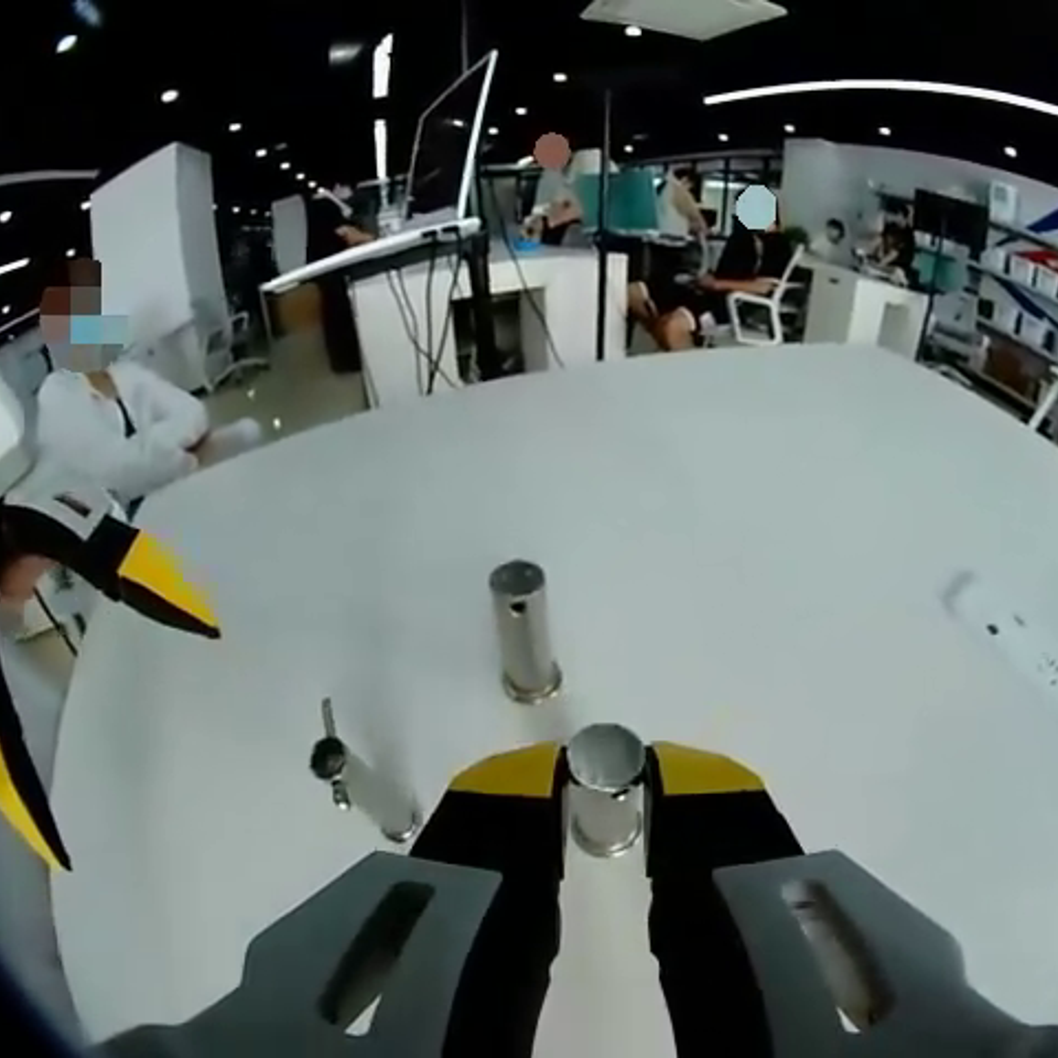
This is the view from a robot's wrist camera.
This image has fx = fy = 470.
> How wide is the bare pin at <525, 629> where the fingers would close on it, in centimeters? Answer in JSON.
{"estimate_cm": 1.9}
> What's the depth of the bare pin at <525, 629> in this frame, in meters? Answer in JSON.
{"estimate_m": 0.163}
